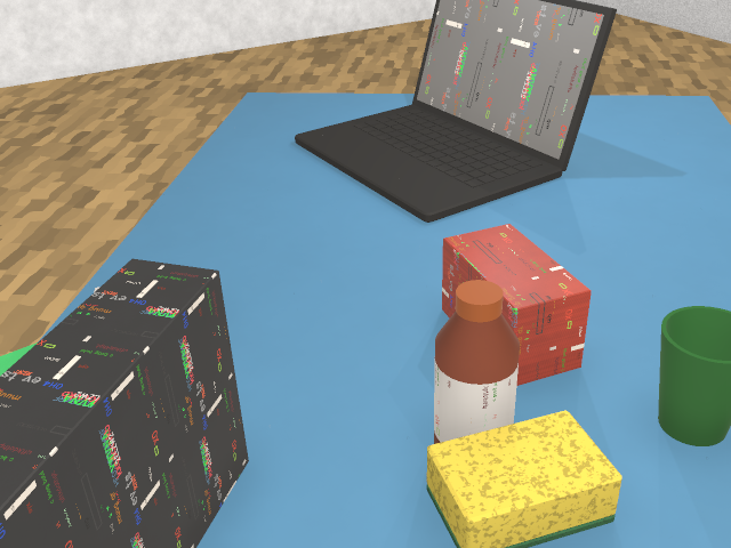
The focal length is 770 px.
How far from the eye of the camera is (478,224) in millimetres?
851

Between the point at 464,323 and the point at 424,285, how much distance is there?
0.254 meters

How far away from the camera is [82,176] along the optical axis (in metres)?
2.632

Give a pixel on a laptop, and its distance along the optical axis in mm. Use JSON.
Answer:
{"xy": [479, 106], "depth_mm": 1052}

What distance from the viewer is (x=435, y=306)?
714 mm

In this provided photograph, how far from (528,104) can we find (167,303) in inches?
26.37

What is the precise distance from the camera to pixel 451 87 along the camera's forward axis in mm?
1094

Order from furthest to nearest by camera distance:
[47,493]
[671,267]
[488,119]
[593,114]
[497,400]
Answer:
[593,114] > [488,119] > [671,267] > [497,400] > [47,493]

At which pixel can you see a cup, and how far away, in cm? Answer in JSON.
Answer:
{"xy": [693, 377], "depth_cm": 51.4}

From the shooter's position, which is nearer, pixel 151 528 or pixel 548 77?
pixel 151 528

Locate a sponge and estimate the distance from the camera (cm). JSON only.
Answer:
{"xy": [522, 483], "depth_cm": 47.1}

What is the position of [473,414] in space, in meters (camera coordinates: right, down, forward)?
(0.071, 0.093, 0.509)

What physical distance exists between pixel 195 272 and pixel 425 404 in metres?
0.223

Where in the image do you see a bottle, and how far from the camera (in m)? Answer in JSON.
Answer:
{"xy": [475, 364], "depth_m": 0.489}

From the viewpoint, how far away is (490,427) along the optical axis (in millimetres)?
516

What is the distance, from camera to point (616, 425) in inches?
22.45

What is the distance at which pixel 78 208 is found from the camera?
2.415 m

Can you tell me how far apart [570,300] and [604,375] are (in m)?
0.078

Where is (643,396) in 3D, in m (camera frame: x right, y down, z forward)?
(0.215, 0.095, 0.596)

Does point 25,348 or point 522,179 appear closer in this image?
point 25,348

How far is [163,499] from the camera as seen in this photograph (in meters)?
0.440
